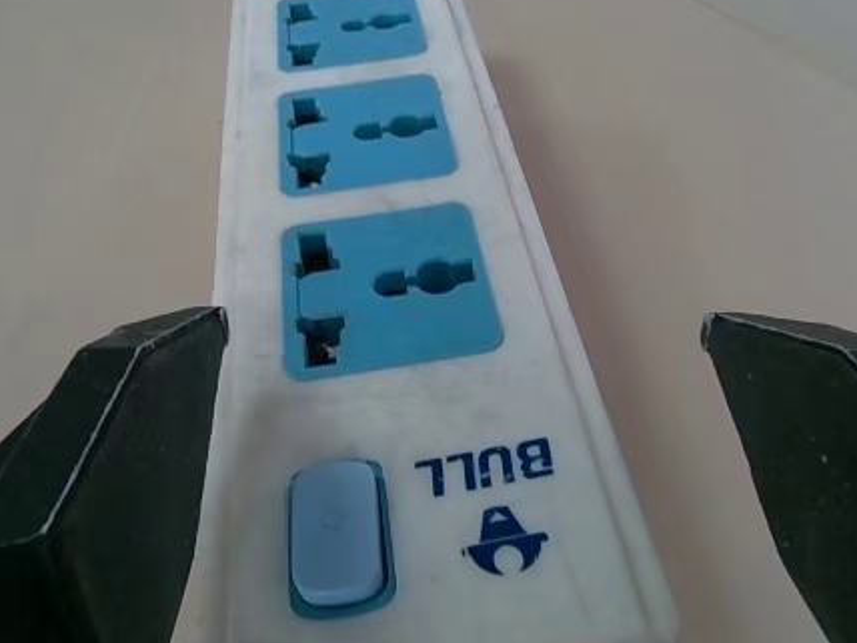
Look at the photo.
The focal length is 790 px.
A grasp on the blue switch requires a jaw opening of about 0.012 m.
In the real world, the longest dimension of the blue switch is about 0.019 m.
